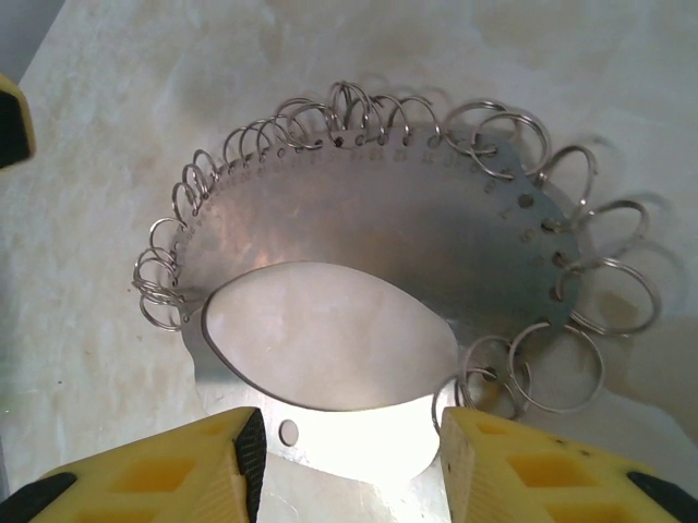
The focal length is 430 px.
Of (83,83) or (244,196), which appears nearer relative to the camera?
(244,196)

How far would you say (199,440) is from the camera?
0.244 feet

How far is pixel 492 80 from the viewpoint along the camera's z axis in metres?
0.141

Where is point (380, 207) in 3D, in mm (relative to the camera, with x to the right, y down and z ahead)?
(11, -20, 150)

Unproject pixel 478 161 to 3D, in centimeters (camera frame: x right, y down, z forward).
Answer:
(4.0, -3.2, 13.2)

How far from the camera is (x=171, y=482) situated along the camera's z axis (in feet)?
0.240

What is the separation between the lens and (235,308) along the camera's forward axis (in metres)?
0.181

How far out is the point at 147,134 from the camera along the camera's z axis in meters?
0.253

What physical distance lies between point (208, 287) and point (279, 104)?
89 mm

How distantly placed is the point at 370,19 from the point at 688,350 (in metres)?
0.162

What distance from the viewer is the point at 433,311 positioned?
0.134m

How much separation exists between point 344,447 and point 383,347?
0.035 m

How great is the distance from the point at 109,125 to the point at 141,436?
0.204 meters

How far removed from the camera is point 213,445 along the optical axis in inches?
2.85

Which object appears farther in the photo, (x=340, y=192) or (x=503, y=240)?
(x=340, y=192)

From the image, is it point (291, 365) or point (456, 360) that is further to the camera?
point (291, 365)

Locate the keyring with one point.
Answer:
(400, 118)

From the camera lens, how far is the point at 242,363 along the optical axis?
171mm
